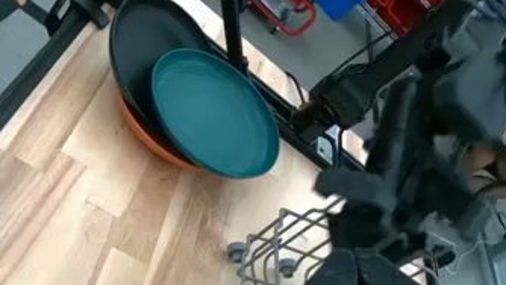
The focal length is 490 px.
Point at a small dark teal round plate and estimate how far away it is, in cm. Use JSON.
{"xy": [209, 103], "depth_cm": 65.1}
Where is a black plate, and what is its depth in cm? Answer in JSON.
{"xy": [153, 28], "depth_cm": 62.0}
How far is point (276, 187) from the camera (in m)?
0.740
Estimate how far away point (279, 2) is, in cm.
269.3
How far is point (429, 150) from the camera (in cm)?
40.7
